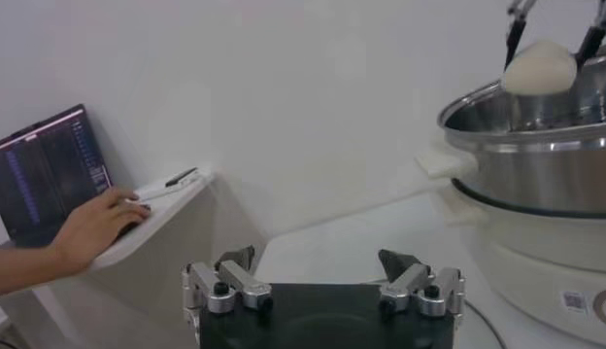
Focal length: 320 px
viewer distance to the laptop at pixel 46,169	30.1 inches
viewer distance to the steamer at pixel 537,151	9.9 inches
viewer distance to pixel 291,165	28.5 inches
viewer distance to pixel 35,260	15.3 inches
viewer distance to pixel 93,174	29.5 inches
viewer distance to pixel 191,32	25.7 inches
